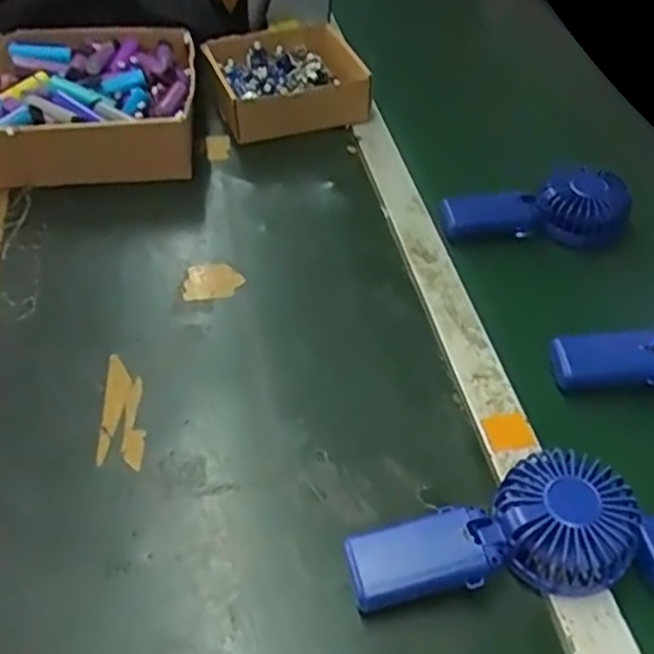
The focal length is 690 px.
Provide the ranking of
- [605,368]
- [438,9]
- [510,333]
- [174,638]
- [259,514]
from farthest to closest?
[438,9] > [510,333] > [605,368] > [259,514] > [174,638]

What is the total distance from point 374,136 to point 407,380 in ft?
1.078

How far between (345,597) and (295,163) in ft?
1.499

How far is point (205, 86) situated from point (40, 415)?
1.336 ft

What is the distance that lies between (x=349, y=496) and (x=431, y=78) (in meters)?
0.880

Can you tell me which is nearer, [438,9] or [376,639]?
[376,639]

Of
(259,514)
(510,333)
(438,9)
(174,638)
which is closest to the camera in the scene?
(174,638)

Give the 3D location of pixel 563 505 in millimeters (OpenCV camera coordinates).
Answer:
(144, 108, 419)

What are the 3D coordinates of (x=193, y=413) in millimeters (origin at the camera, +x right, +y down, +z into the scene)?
(-100, 64, 515)

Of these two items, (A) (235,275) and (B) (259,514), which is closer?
(B) (259,514)

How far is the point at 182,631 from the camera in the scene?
0.411 meters

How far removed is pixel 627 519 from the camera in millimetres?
426

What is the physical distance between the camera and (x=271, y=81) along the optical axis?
2.555ft

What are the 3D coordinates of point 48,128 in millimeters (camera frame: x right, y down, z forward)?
(-248, -177, 614)

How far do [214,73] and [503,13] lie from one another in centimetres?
60.8

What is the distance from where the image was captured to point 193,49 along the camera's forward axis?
2.523ft

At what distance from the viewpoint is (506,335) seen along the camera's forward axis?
1.940ft

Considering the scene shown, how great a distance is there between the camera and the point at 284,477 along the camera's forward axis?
1.577ft

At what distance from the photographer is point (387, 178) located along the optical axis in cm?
69.6

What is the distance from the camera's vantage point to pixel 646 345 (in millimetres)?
539

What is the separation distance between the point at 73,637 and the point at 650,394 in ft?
1.446

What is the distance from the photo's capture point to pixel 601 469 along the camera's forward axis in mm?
437

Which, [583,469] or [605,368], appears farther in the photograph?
[605,368]
